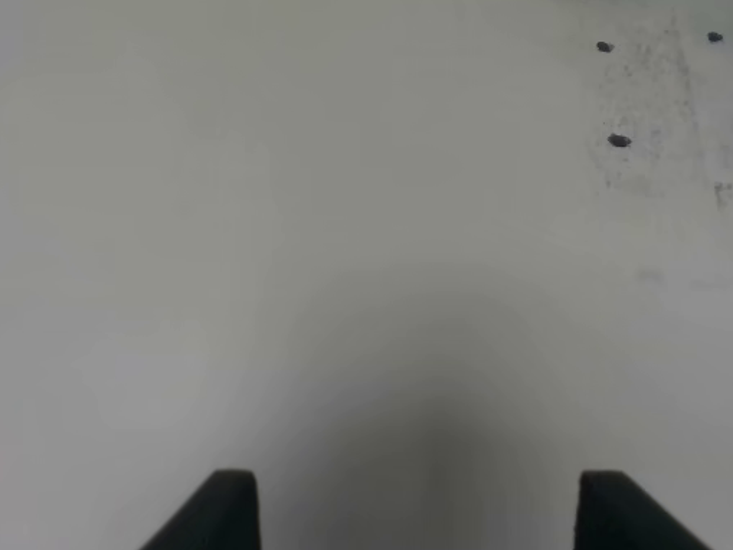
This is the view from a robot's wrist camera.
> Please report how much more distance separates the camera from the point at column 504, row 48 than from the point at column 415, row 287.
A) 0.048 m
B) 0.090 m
B
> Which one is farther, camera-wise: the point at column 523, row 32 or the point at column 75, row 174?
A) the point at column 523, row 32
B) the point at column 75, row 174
A
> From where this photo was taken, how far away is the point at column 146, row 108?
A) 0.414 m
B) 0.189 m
A
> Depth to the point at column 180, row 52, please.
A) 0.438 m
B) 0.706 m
A
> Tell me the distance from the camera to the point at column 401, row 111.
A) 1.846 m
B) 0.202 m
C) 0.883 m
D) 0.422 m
D
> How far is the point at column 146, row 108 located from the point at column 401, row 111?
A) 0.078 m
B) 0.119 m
B
